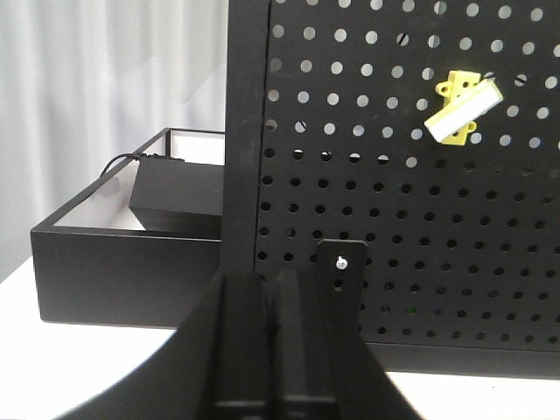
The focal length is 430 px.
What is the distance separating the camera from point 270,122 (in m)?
0.23

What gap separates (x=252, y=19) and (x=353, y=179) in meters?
0.10

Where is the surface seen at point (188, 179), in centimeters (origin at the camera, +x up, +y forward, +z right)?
(0.7, 30.1, -5.6)

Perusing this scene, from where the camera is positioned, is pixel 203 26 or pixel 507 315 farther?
pixel 203 26

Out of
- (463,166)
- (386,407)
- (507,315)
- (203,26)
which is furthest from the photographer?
(203,26)

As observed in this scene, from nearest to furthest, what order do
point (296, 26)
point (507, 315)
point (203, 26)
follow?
point (296, 26) → point (507, 315) → point (203, 26)

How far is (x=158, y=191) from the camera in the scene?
296 mm

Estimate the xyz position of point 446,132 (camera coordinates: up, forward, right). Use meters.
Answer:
(0.029, 0.214, 0.087)

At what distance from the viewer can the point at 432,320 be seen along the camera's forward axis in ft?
0.88

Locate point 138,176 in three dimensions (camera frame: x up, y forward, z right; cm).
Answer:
(1.0, 30.0, -9.1)

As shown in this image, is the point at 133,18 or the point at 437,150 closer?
the point at 437,150

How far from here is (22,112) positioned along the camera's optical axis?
90.5 cm

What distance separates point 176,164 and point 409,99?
16.4 cm

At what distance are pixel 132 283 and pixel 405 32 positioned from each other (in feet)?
0.75

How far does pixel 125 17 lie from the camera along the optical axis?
85.5 centimetres

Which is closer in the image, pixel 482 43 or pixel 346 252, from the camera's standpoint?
pixel 482 43

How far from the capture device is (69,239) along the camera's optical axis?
0.28 meters

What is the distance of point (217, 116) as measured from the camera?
89.9 centimetres

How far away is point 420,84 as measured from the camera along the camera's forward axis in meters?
0.22

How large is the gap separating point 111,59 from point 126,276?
2.291 ft

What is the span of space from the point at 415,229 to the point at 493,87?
86 millimetres

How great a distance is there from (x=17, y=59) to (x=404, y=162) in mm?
898

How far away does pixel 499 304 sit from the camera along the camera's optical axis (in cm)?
26.4
